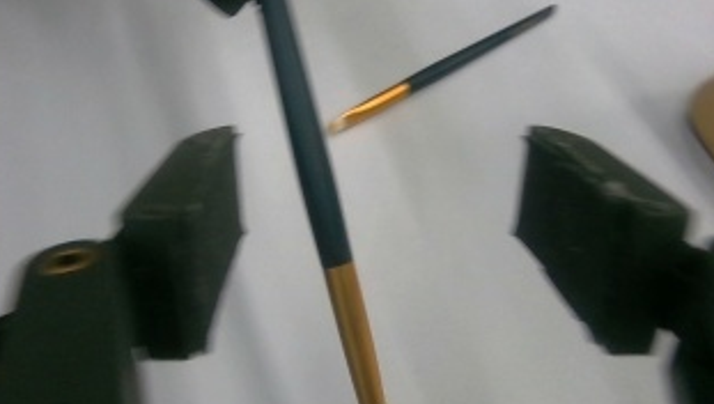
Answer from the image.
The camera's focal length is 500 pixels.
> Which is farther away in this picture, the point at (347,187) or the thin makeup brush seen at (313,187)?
the point at (347,187)
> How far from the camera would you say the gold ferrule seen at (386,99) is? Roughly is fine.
23 centimeters
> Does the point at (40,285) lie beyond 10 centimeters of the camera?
nope
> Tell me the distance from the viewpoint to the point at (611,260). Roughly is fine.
8 centimeters
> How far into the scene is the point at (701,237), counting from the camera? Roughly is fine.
22 centimeters
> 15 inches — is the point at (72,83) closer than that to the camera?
yep
